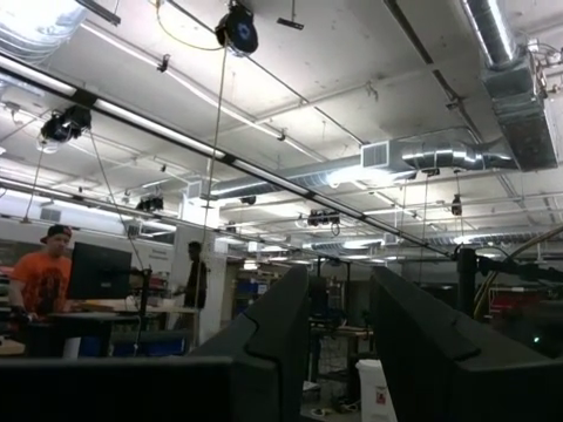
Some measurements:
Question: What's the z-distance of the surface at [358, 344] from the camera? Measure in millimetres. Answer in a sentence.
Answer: From the lens, the surface at [358, 344] is about 5102 millimetres away.

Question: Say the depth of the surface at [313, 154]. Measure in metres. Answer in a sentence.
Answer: Looking through the camera, the surface at [313, 154] is about 4.482 metres away.

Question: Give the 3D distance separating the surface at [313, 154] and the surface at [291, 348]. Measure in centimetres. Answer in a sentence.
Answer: Taking depth into account, the surface at [313, 154] and the surface at [291, 348] are 448.6 centimetres apart.

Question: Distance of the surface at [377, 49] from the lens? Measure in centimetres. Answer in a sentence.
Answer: The camera sees the surface at [377, 49] at a depth of 283.9 centimetres.

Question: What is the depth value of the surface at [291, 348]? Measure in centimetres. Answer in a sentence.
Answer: The estimated depth of the surface at [291, 348] from the camera is 6.7 centimetres.

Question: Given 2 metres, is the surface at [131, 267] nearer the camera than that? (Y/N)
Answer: N

